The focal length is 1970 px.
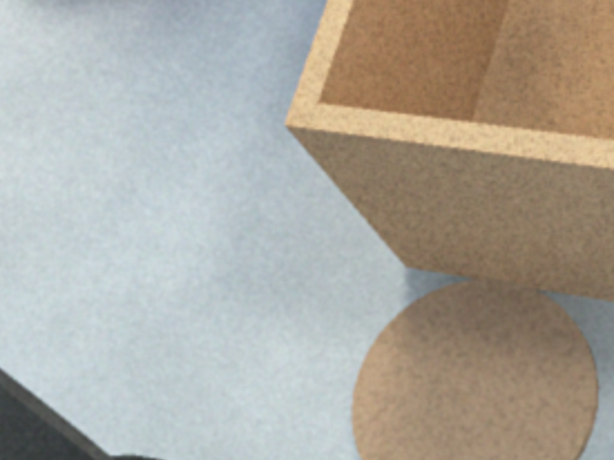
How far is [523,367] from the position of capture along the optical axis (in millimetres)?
716

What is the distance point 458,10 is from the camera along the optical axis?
2.442 ft

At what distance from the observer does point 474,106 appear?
77.0 cm

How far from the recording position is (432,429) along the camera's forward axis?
2.361 feet

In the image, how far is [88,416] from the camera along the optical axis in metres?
0.784
